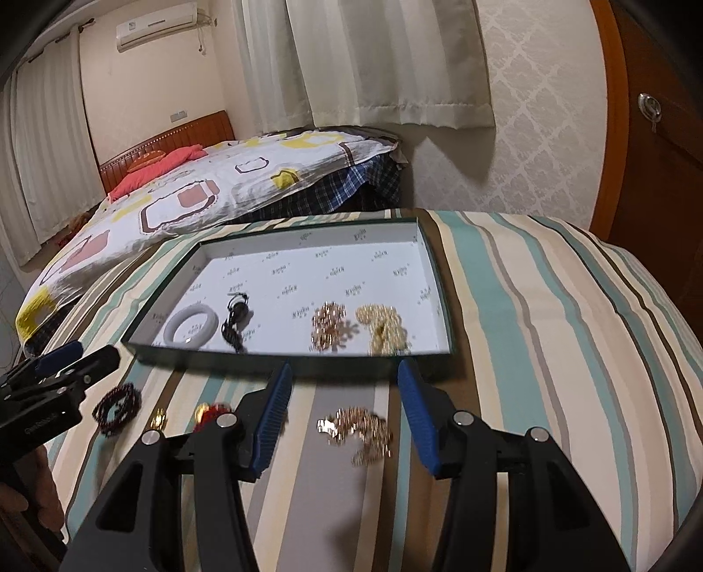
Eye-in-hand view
Operator: Along the viewing direction, how far away is the spot at (436, 337)?
Robot: 22 cm
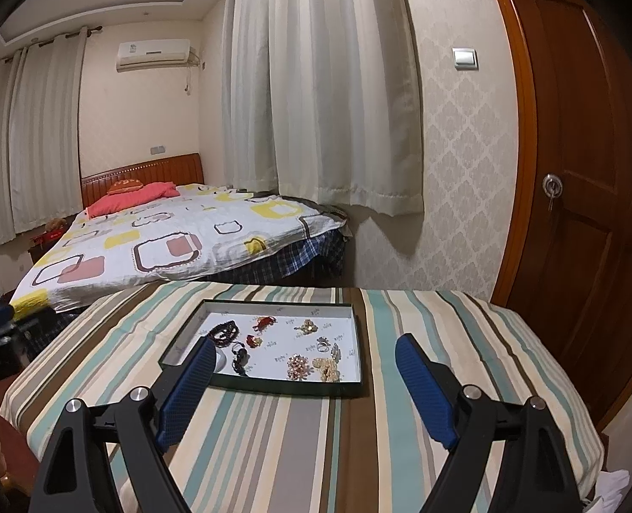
Operator: Along the viewing direction, how far away is the spot at (172, 116)?
Robot: 227 cm
